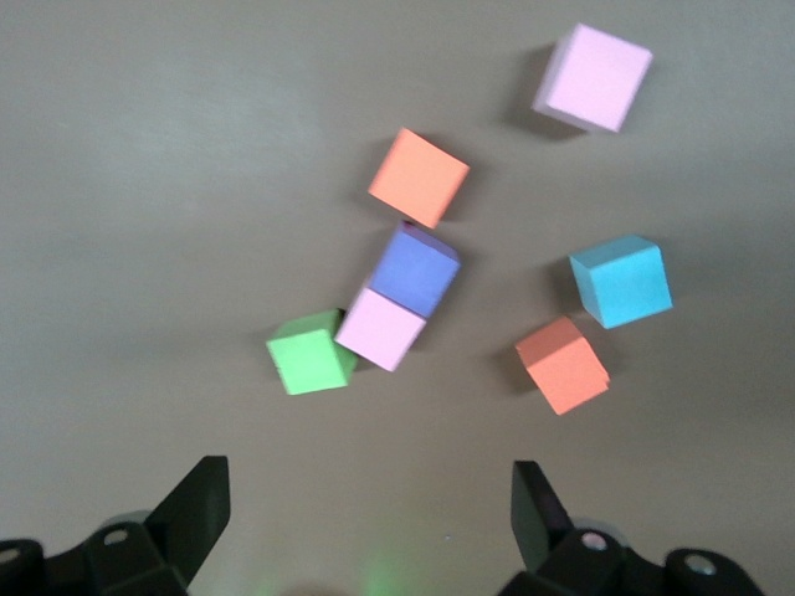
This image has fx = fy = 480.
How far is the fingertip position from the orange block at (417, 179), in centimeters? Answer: It's 28.5 centimeters.
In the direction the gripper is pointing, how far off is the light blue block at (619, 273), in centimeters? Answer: About 25.6 centimeters.
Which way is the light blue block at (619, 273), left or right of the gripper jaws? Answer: Right, as far as I can tell.
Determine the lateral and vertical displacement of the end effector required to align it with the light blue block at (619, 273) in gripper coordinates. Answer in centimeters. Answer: Shift 19.7 centimeters to the right and 6.6 centimeters up.
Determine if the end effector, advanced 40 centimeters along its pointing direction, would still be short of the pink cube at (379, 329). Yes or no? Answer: No
